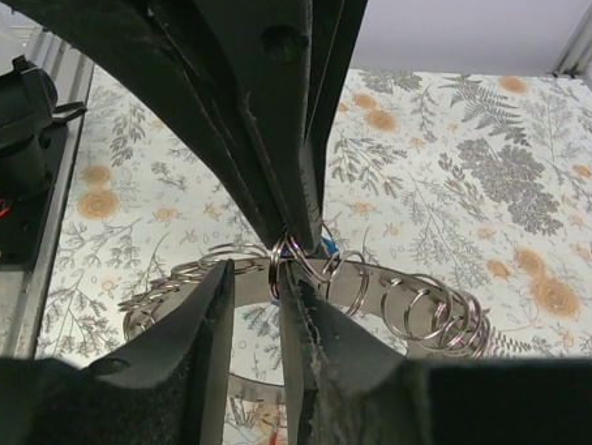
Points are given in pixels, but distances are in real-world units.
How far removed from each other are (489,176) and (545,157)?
0.315 feet

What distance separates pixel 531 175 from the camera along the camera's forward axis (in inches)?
24.37

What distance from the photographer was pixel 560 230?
567mm

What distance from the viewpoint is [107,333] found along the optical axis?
408 mm

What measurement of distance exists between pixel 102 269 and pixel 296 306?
1.237 ft

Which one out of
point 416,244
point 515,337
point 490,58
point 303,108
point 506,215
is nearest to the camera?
point 303,108

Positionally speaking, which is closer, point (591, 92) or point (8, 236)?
point (8, 236)

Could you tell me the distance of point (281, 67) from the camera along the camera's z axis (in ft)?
0.312

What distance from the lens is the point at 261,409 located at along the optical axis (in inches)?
15.37

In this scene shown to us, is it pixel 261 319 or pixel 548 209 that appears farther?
pixel 548 209

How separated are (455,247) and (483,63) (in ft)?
1.396

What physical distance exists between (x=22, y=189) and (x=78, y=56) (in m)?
0.262

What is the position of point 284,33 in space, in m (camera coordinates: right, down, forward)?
(-0.002, -0.033, 0.088)

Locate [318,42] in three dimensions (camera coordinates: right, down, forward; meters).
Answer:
(0.006, -0.045, 0.126)

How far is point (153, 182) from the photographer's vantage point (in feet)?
1.710

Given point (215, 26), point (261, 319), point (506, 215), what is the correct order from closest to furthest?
point (215, 26), point (261, 319), point (506, 215)

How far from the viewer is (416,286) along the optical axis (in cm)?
17.3

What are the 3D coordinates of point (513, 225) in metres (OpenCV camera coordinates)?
(0.231, 0.002, 0.560)

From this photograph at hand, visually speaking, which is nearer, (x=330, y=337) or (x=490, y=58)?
(x=330, y=337)

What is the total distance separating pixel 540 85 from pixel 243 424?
0.645 meters

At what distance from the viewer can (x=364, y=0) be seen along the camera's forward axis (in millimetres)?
138

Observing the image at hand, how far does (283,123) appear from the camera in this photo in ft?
0.359

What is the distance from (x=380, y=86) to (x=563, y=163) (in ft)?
0.809
